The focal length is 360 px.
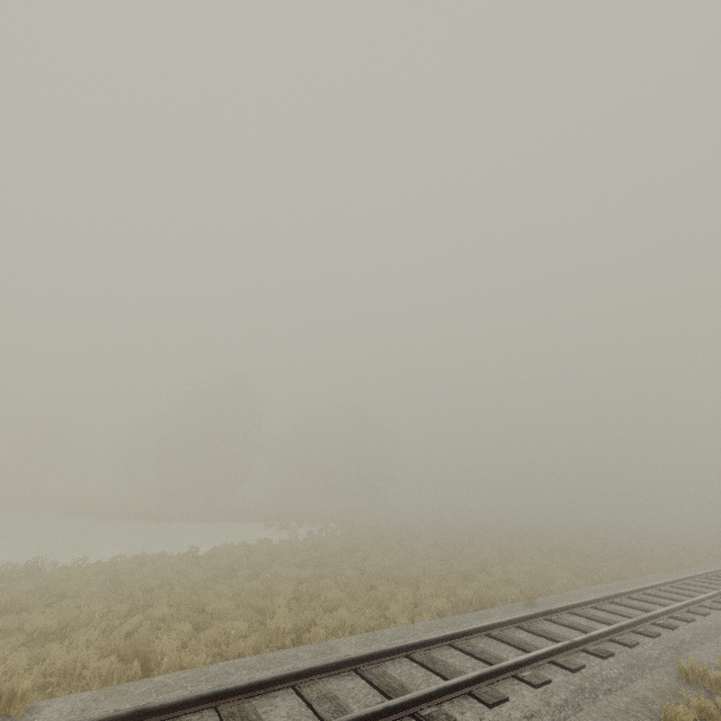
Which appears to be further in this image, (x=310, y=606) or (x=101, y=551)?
(x=101, y=551)

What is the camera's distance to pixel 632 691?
661 cm

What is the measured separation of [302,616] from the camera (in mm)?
9531

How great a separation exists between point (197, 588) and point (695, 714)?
13211mm

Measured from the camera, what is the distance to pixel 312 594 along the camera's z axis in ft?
40.5

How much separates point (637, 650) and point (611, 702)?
2.62 m

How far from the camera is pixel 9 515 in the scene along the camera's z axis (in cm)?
3478

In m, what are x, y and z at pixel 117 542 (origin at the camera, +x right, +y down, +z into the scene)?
(-16.64, 12.47, 24.70)

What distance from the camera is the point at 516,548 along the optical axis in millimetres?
23953

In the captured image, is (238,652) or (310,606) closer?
(238,652)

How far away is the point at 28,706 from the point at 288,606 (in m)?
6.97

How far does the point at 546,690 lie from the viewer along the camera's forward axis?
621cm

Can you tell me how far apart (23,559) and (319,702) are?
22059mm

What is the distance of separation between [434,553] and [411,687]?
654 inches

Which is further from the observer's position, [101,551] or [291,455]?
[291,455]

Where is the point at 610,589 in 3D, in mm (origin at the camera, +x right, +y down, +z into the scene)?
(9620, 8839, 13898)

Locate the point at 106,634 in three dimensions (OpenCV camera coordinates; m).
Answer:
(-5.82, 6.29, 8.27)

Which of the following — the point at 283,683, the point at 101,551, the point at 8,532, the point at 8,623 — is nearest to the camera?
the point at 283,683

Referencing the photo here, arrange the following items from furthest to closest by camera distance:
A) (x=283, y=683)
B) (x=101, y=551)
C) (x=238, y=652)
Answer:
(x=101, y=551)
(x=238, y=652)
(x=283, y=683)

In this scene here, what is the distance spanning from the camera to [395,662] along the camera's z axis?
6941mm
